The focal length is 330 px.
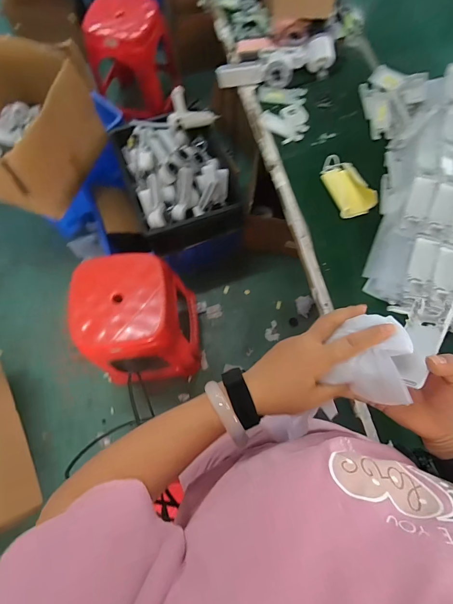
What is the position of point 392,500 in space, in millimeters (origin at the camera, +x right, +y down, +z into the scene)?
(115, 138, 226)

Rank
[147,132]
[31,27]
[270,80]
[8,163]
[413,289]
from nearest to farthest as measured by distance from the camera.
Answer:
[413,289] → [270,80] → [8,163] → [147,132] → [31,27]

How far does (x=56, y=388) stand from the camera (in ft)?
4.40

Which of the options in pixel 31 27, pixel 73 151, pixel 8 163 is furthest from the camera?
pixel 31 27

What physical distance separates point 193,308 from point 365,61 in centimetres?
93.0

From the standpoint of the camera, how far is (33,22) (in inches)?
70.06

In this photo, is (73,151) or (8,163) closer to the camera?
(8,163)

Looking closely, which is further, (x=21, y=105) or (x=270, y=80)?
(x=21, y=105)

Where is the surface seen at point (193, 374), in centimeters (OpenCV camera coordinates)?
(-13.5, 30.2, 135.9)

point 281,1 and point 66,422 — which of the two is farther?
point 66,422

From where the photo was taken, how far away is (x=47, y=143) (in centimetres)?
95.0

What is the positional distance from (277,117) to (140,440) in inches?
29.35

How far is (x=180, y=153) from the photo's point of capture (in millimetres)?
1153

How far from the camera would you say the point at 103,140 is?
1196 millimetres

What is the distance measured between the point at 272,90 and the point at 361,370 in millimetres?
738

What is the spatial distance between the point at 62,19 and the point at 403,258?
88.77 inches

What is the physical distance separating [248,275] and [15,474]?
109.1 centimetres

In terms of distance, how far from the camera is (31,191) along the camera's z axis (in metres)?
0.99

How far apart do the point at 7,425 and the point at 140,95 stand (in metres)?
1.74

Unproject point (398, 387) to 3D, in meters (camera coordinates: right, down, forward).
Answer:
(0.161, 0.080, 0.306)

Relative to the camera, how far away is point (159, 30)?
1463mm

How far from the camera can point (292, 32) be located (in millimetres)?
818

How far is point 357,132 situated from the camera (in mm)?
799
